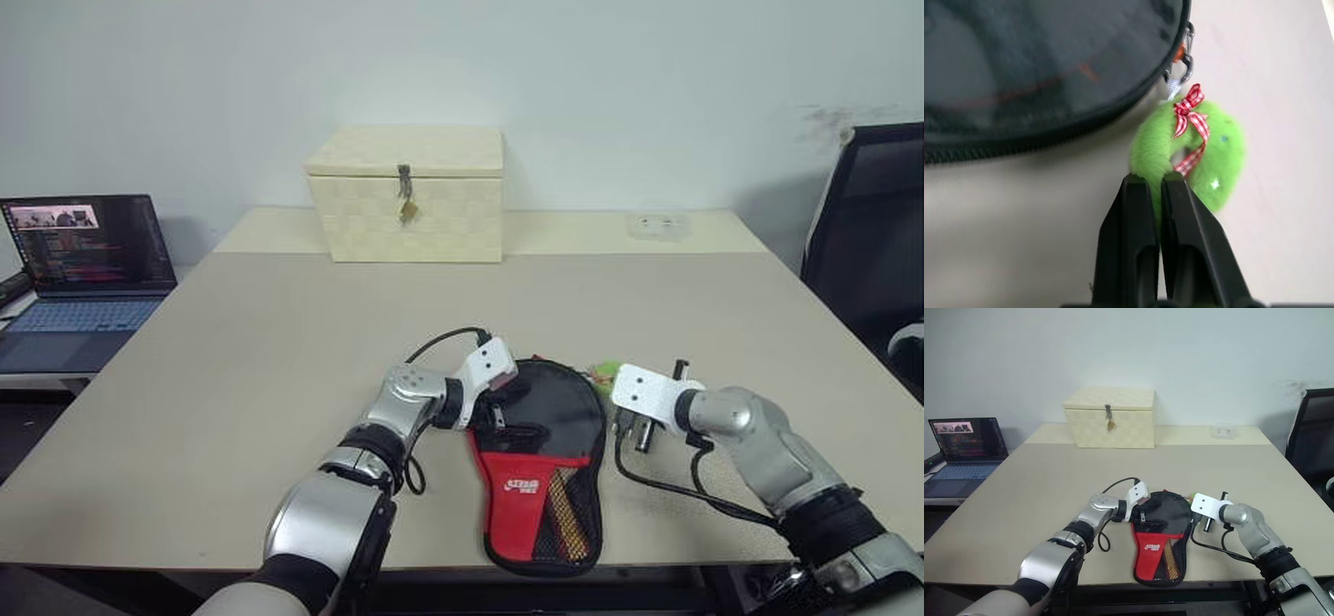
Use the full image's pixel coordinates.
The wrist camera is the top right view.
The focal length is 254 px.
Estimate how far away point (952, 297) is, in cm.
8.7
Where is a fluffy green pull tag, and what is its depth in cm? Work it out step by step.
Position in the image: (1212, 154)
Edges: (1162, 104), (1217, 211)
Apparent size = √((1217 − 1162)² + (211 − 104)²) = 120 px
True size ≈ 5.9 cm
Distance from the camera = focal length × true size / apparent size = 254 × 5.9 / 120 = 12.5 cm
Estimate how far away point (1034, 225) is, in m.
0.10
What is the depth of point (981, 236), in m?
0.09
